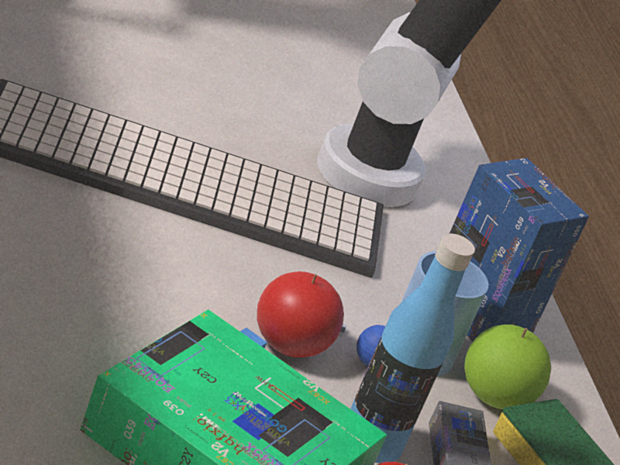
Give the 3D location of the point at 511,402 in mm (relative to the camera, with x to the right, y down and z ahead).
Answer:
(194, 163, 1858)

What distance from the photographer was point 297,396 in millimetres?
1701

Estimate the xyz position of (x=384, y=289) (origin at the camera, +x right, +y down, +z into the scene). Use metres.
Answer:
(0.077, 0.059, 1.997)

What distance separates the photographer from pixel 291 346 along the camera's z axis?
1.818m

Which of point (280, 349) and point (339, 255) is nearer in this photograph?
point (280, 349)

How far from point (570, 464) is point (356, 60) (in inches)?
29.40

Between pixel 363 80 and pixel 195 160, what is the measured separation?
0.645 feet

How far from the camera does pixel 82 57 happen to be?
218.4cm

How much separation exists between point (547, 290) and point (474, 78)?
2178mm

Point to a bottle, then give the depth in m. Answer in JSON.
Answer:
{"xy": [413, 349], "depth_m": 1.693}

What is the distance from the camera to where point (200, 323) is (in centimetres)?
174.3

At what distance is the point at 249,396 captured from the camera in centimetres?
168.0

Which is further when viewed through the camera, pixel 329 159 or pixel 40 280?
pixel 329 159

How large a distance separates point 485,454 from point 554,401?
0.129 metres

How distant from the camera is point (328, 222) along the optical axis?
203.5cm

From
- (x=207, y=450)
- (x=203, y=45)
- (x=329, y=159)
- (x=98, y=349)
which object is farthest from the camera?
(x=203, y=45)

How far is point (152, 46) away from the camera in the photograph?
2254mm

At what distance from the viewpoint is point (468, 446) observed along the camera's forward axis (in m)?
1.778
